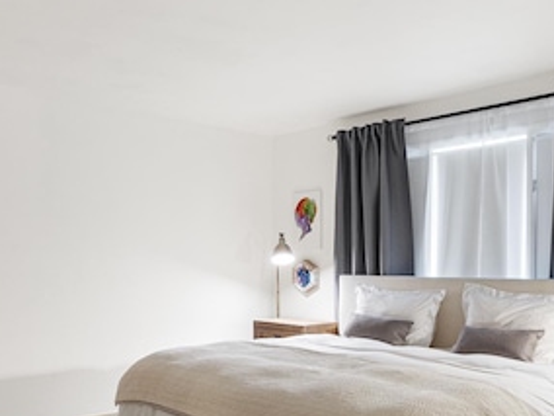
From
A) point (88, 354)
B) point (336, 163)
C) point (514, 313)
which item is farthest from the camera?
point (336, 163)

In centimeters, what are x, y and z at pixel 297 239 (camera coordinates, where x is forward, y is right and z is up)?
(561, 17, -30)

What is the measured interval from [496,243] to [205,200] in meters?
2.34

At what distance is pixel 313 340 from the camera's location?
13.2 ft

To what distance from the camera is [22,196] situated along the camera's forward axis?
414 centimetres

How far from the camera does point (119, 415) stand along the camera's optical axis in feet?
10.9

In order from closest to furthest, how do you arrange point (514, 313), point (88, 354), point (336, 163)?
point (514, 313) → point (88, 354) → point (336, 163)

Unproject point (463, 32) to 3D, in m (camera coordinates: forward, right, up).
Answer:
(3.46, 0.96, 0.90)

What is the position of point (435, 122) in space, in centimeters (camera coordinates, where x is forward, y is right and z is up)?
(474, 114, 60)

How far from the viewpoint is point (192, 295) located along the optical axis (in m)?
5.12

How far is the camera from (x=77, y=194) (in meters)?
4.43

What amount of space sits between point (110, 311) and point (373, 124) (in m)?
2.53

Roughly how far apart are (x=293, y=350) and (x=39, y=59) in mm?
2279

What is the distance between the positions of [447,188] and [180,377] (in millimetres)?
2617

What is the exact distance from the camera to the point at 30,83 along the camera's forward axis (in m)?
4.09

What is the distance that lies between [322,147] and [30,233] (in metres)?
2.60

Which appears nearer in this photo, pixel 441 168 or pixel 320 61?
pixel 320 61

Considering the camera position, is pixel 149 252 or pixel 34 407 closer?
pixel 34 407

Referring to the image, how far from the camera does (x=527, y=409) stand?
8.13 ft

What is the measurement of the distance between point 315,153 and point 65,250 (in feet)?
7.76

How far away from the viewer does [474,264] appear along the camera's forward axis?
444cm

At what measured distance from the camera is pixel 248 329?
219 inches
